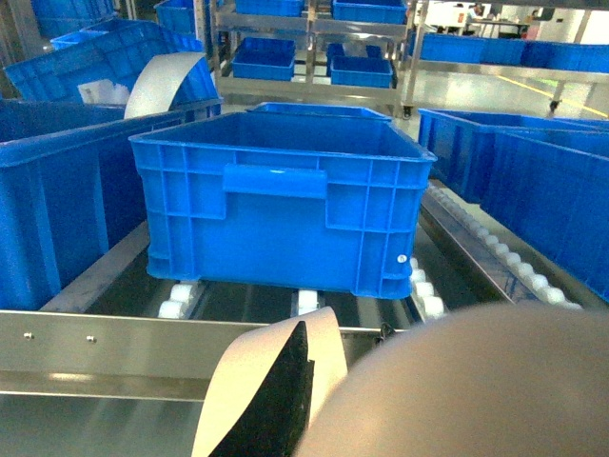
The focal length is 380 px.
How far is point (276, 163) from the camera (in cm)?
37.4
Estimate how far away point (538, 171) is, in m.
0.609
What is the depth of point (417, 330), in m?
0.070
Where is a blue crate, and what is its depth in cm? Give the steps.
Location: (254, 204)
Edge pixels: (145, 187), (417, 212)
Size in the image = √((417 − 145)² + (212 − 187)²) = 273 px
Physical size ≈ 28.7 cm
Depth = focal length × physical size ÷ size in the image = 380 × 28.7 ÷ 273 = 39.9 cm
